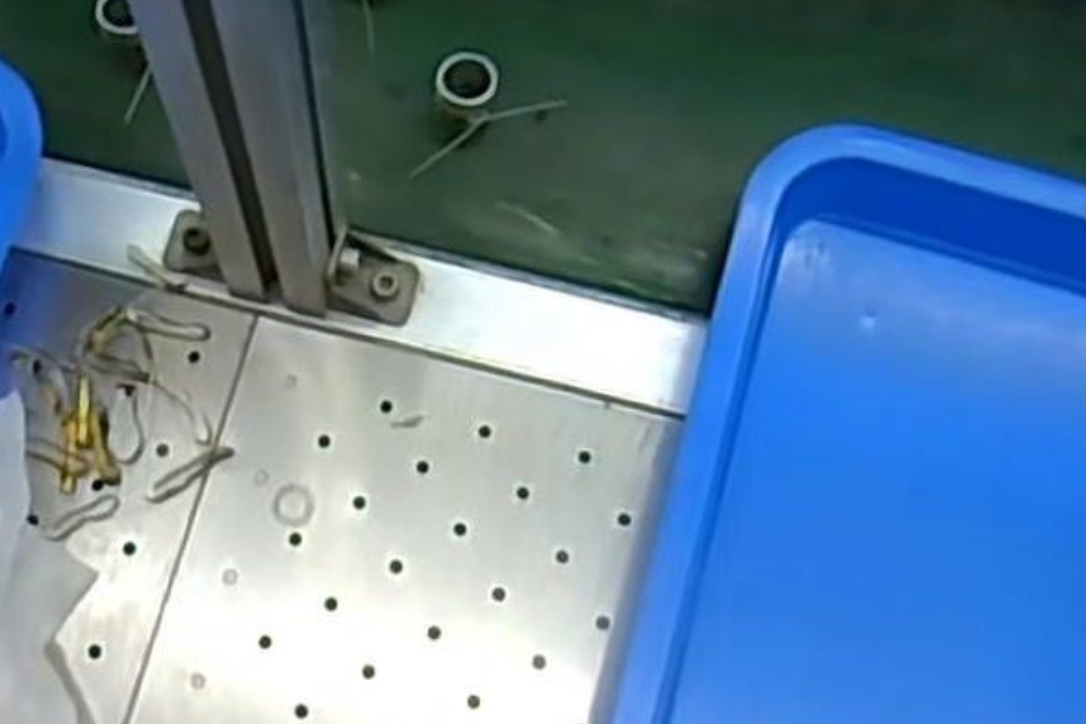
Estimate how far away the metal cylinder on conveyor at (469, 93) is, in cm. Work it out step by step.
Edges: (465, 49), (466, 126)
Actual size ≈ 3.3 cm
Size in pixels = √((466 − 465)² + (126 − 49)²) = 77 px
Focal length ≈ 1340 px
Depth = focal length × actual size ÷ size in pixels = 1340 × 3.3 ÷ 77 = 57.4 cm
